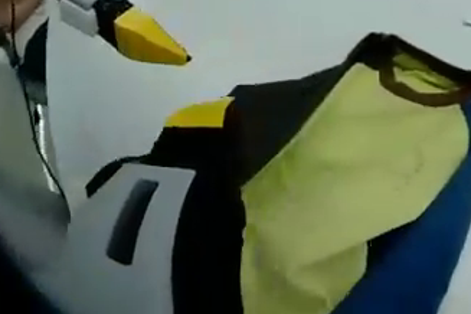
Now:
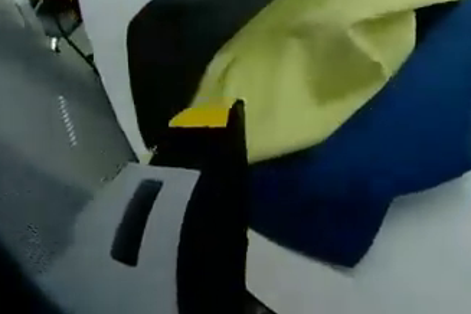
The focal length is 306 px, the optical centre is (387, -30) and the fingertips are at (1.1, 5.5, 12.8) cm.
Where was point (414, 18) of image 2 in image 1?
[366, 248]
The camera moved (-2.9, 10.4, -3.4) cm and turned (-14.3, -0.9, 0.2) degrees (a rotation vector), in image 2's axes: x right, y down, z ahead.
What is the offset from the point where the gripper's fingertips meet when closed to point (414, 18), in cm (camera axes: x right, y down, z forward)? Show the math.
In image 1: (366, 248)
Lens distortion: too large to triangulate
Depth by eye ≈ 20.7 cm
Right of the camera = (x - centre x) * depth / focal length = (414 - 387) * 20.7 / 306 = 1.8 cm
Down from the camera = (y - centre y) * depth / focal length = (18 - (-30)) * 20.7 / 306 = 3.2 cm
Offset = (right, down, depth) - fingertips = (1.8, 3.2, 20.7) - (1.1, 5.5, 12.8) = (0.7, -2.3, 7.9) cm
Is that point where the fingertips would close? no
